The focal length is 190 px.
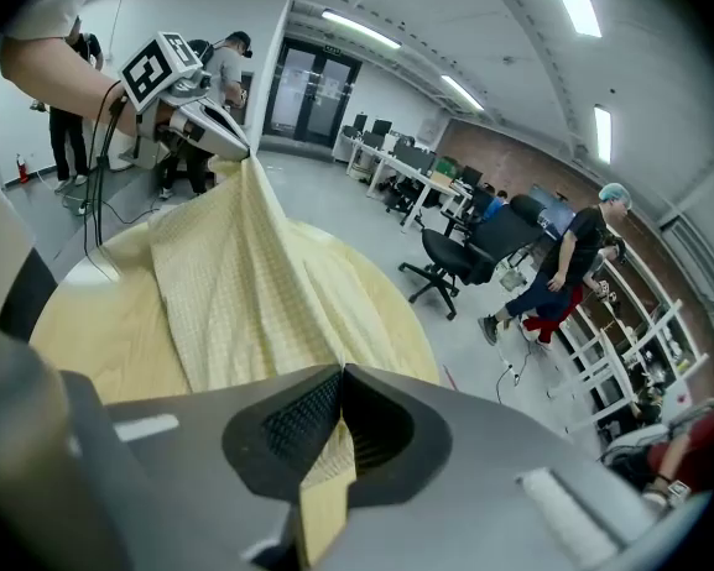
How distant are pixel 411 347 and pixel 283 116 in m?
5.47

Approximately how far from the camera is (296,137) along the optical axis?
12.409 feet

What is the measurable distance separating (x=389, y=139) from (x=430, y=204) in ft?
4.27

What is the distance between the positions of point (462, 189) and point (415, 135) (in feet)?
7.78

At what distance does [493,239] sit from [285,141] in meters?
4.85

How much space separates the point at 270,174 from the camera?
244.8cm

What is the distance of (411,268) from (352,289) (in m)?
1.53

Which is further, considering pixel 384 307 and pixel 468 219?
pixel 468 219

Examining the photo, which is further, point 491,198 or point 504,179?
point 504,179

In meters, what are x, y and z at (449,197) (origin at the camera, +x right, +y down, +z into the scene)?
(1.256, -1.164, 2.209)

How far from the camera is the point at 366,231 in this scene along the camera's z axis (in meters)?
2.12

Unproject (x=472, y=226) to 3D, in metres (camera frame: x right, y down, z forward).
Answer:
(2.257, -1.113, 3.236)

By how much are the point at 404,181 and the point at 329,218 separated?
179.5cm

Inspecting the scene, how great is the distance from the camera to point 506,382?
4.176ft

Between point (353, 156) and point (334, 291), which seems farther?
point (353, 156)

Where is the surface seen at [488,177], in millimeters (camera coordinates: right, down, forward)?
(3293, -2611, 3678)

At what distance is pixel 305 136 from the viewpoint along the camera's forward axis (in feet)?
12.57

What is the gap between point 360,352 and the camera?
0.21 m

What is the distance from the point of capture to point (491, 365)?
1.35 meters

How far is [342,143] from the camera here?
410.3cm

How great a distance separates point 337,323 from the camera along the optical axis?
0.23 metres

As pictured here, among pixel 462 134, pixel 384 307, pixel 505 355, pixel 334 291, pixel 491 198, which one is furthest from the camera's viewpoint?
pixel 462 134

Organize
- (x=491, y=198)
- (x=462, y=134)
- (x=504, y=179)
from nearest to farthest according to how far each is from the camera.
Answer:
(x=491, y=198), (x=504, y=179), (x=462, y=134)
